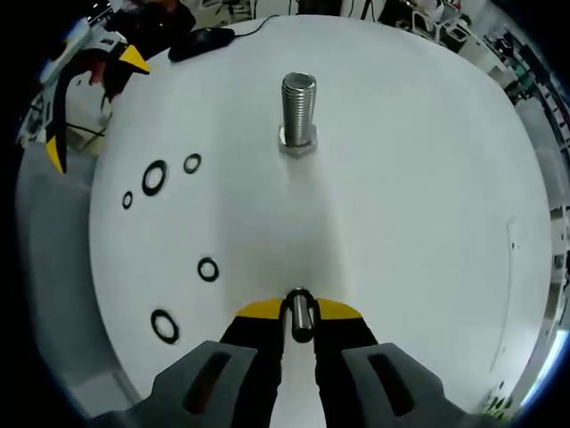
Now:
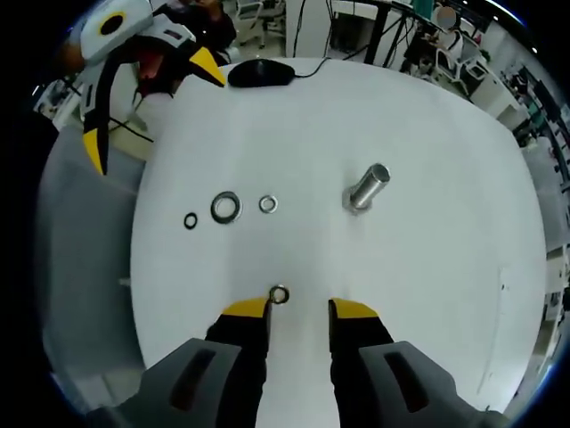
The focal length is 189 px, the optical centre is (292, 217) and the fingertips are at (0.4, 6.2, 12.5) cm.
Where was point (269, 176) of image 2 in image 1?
[207, 137]
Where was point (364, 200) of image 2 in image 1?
[300, 132]
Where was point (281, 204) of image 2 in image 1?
[211, 162]
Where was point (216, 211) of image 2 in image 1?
[147, 183]
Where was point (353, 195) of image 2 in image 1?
[287, 132]
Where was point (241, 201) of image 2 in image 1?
[169, 167]
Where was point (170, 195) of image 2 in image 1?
[114, 180]
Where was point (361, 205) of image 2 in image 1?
[300, 141]
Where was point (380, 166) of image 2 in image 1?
[301, 75]
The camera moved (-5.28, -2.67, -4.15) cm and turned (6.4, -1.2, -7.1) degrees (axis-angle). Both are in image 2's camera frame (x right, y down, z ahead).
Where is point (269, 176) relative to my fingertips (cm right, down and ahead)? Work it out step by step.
Match in image 1: (207, 137)
Lens distortion: too large to triangulate
Depth by eye ≈ 20.2 cm
Right of the camera = (x − centre x) × depth ÷ focal length = (269 − 292) × 20.2 ÷ 189 = -2.5 cm
Down from the camera = (y − centre y) × depth ÷ focal length = (176 − 217) × 20.2 ÷ 189 = -4.4 cm
From the fingertips = (right, down, depth) − fingertips = (-2.5, -4.4, 20.2) − (0.4, 6.2, 12.5) = (-2.9, -10.6, 7.7) cm
Between the fingers? no
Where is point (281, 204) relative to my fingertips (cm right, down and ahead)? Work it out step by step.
Match in image 1: (211, 162)
Lens distortion: too large to triangulate
Depth by eye ≈ 19.4 cm
Right of the camera = (x − centre x) × depth ÷ focal length = (281 − 292) × 19.4 ÷ 189 = -1.1 cm
Down from the camera = (y − centre y) × depth ÷ focal length = (204 − 217) × 19.4 ÷ 189 = -1.3 cm
From the fingertips = (right, down, depth) − fingertips = (-1.1, -1.3, 19.4) − (0.4, 6.2, 12.5) = (-1.5, -7.5, 6.9) cm
Between the fingers? no
